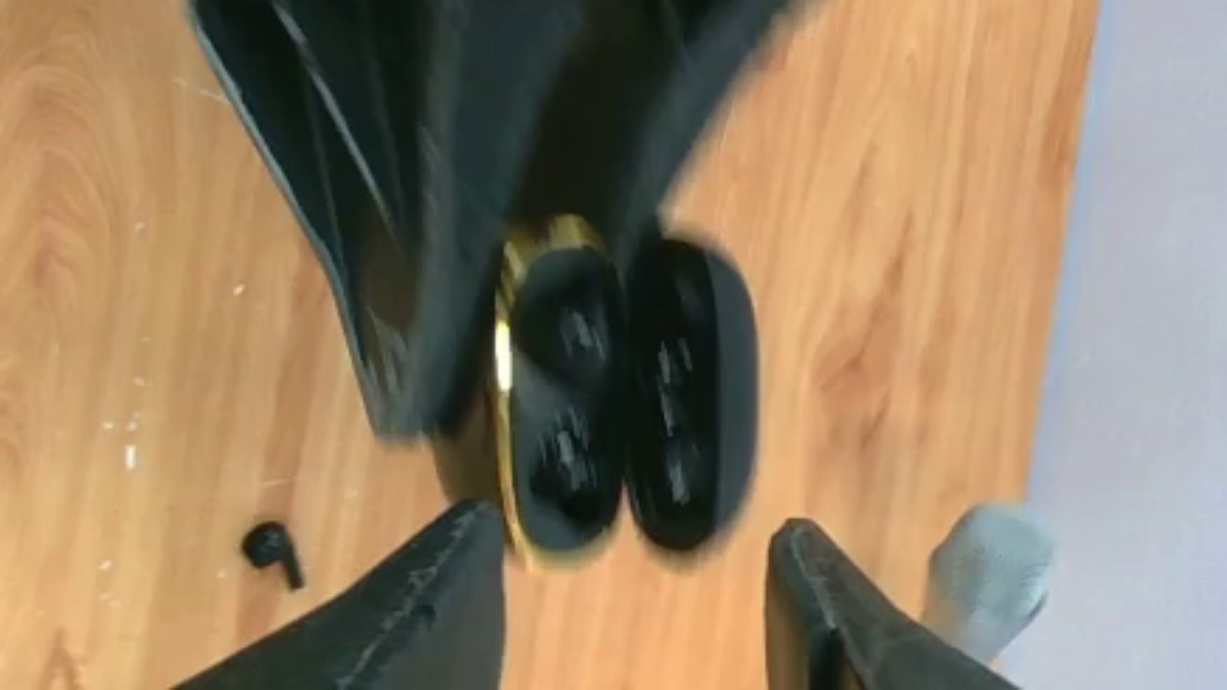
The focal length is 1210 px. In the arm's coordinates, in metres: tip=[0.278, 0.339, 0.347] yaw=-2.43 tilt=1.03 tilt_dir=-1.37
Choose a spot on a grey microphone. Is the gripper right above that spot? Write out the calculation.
Grey microphone: pixel (986, 578)
Spot straight below the gripper: (57, 421)
Gap right in the picture ≈ 0.305 m
Gap up in the picture ≈ -0.069 m
Picture right, in the arm's axes = (cos(yaw), sin(yaw)) = (cos(-2.43), sin(-2.43)) = (-0.757, -0.653)
Picture up, in the arm's axes = (-sin(yaw), cos(yaw)) = (0.653, -0.757)
Move = gap right · picture right + gap up · picture up = 0.305 · (-0.757, -0.653) + (-0.069) · (0.653, -0.757) = (-0.276, -0.147) m
Goal = tip + move = (0.278, 0.339) + (-0.276, -0.147) = (0.002, 0.192) m
Distance to move = √((-0.276)² + (-0.147)²) = 0.313 m
Lined up (within 0.02 m)? 0.313 ≥ 0.02, so no
